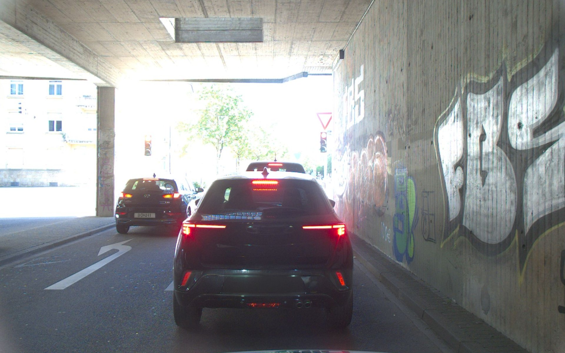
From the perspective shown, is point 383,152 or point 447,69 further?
point 383,152

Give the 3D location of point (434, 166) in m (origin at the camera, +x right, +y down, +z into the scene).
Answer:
(1.98, -0.09, 6.37)

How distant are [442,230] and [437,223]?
15 cm

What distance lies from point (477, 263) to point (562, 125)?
6.33 ft

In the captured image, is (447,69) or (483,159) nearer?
(483,159)

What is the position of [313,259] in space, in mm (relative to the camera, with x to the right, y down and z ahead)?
(242, 737, 4283)

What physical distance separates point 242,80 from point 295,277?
1418cm

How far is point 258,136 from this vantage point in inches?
2635

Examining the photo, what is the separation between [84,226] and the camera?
41.4 feet

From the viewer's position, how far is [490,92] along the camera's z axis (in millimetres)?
4749

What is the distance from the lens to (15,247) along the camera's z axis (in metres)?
8.94

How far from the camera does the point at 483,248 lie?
16.1ft

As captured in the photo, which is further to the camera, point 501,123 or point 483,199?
point 483,199

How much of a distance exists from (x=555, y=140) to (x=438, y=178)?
2.50m

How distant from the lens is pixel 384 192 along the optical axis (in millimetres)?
9082

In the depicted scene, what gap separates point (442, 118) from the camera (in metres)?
6.09

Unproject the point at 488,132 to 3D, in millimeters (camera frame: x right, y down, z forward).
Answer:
(2045, -399, 4818)

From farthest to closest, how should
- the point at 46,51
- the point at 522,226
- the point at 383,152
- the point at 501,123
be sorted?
the point at 46,51 > the point at 383,152 > the point at 501,123 > the point at 522,226

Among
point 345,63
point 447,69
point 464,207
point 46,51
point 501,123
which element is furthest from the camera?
point 345,63

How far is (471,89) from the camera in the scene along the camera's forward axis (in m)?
5.20

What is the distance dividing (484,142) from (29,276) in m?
6.42

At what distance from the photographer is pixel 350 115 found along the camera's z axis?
1269 cm

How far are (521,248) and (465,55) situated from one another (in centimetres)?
223
